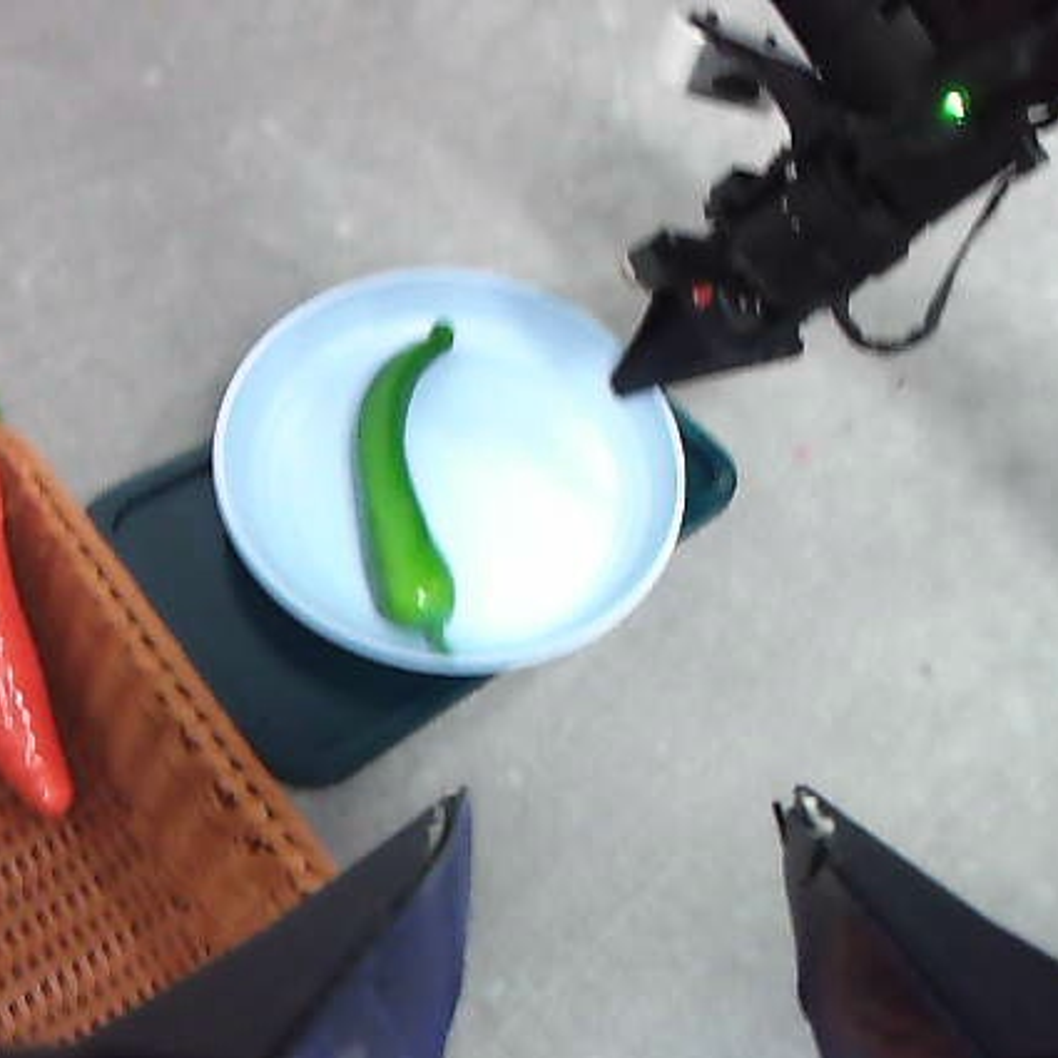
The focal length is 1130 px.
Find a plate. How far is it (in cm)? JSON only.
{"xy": [548, 479], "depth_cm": 53.8}
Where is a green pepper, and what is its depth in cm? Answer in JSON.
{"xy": [409, 578], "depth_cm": 46.4}
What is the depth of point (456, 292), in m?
0.56
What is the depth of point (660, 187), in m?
0.68
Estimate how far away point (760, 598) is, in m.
0.54
